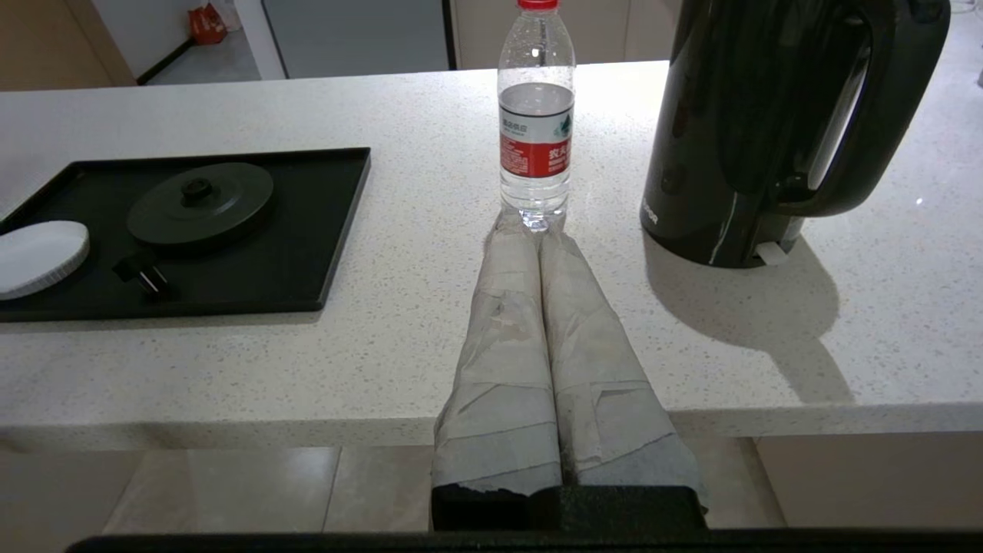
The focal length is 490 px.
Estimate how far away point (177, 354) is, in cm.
37.4
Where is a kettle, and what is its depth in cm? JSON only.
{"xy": [767, 131], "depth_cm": 32.3}
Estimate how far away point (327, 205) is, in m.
0.494
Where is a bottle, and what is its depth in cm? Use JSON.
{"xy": [535, 123], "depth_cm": 38.4}
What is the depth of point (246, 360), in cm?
36.8
